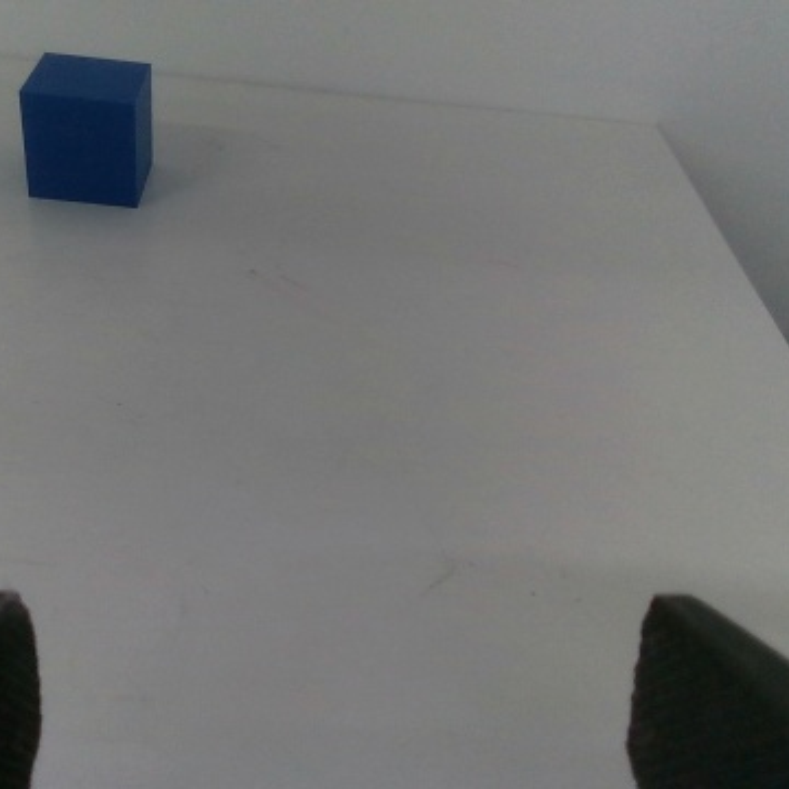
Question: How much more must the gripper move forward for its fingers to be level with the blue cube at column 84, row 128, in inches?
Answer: 14.2 in

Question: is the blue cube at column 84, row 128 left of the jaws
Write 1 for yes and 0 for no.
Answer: 1

